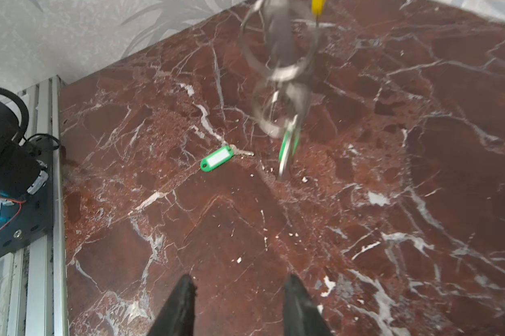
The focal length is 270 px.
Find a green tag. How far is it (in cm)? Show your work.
Position in the image: (222, 154)
Edge pixels: (201, 168), (231, 149)
Apparent size = sqrt((231 - 201)^2 + (168 - 149)^2) = 36 px
Physical size: about 4.6 cm
Distance from the camera = focal length * physical size / apparent size = 270 * 4.6 / 36 = 34.5 cm
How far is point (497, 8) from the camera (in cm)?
45.6
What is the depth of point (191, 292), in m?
0.089
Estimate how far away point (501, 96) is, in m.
0.344
